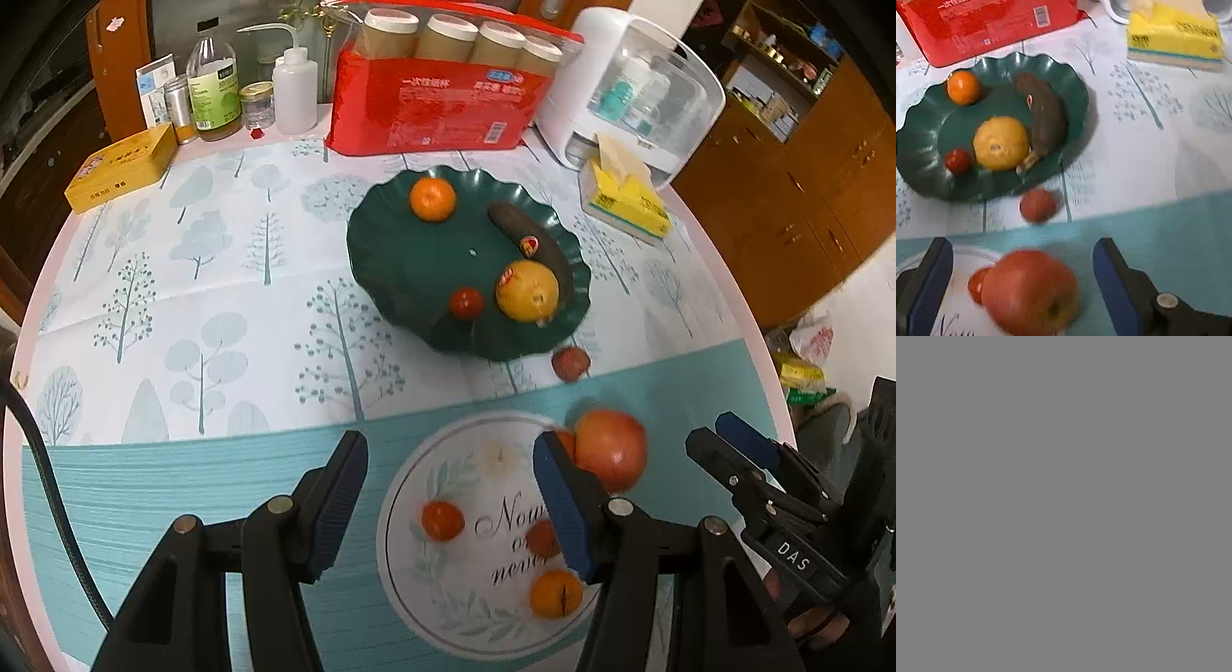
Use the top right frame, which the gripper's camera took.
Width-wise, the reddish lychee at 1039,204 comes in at 31 mm.
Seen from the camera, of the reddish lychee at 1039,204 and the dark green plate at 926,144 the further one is the dark green plate.
